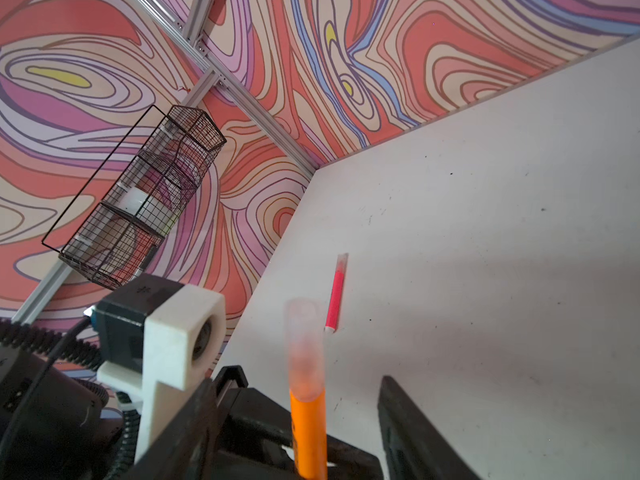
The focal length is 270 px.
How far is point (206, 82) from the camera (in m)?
0.692
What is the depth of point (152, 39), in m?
0.653
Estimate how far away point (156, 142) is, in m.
0.625
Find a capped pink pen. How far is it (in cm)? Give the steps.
Location: (335, 293)
Endpoints: (330, 330), (343, 253)
Span in pixels = √((343 − 330)² + (330 − 253)²) = 78 px
Physical span ≈ 13.2 cm
Depth = focal length × physical span / span in pixels = 270 × 13.2 / 78 = 45.7 cm
